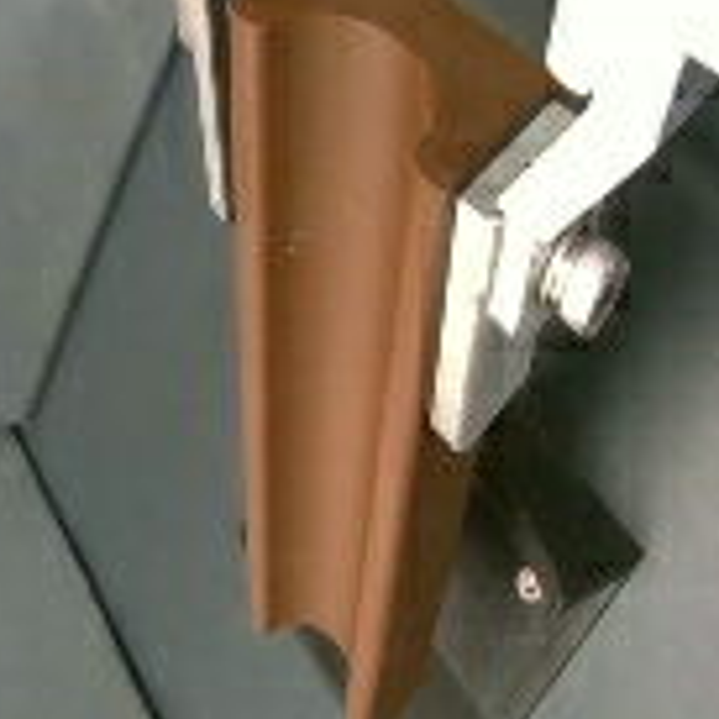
How far is the silver hex bolt at (585, 280) from where the picture was taken? Roughly is fine. Tell me briefly.
The camera is separated from the silver hex bolt at (585, 280) by 0.10 m.

Which is the more distant of point (291, 65) and point (44, 516)? Tell me briefly.
Of the two, point (291, 65) and point (44, 516), the farther is point (44, 516).

please estimate depth for point (700, 417)
Roughly is fine. Tell me briefly.
Relative to the camera, point (700, 417) sits at a depth of 0.28 m.

How far from the camera would you say point (349, 611) is? Roughly is fine. Tell me briefly.
From the lens, point (349, 611) is about 0.22 m away.

Point (716, 223) or point (569, 23), farther from camera? Tell me briefly.
In this photo, of point (716, 223) and point (569, 23), the more distant one is point (716, 223).

How far does point (616, 490) lie from the point of view of this shot? Roughly is fine. Tell me briefly.
The range from the camera to point (616, 490) is 0.29 m.

